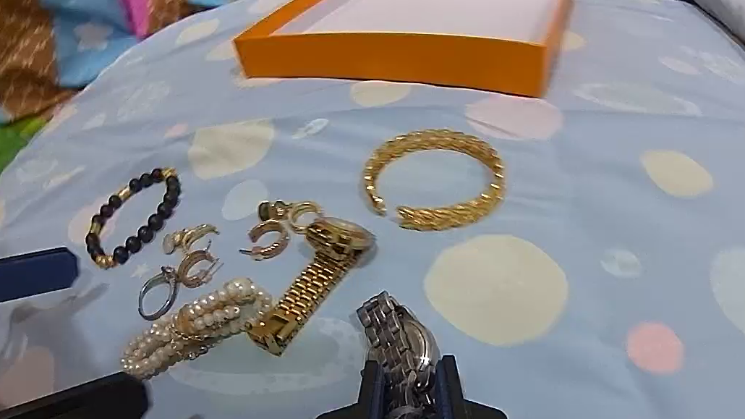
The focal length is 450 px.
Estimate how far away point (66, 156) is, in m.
0.273
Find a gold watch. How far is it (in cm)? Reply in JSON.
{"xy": [341, 244], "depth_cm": 15.9}
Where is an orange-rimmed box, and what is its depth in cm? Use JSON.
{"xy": [442, 22], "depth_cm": 31.1}
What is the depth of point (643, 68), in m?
0.240
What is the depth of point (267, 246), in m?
0.178
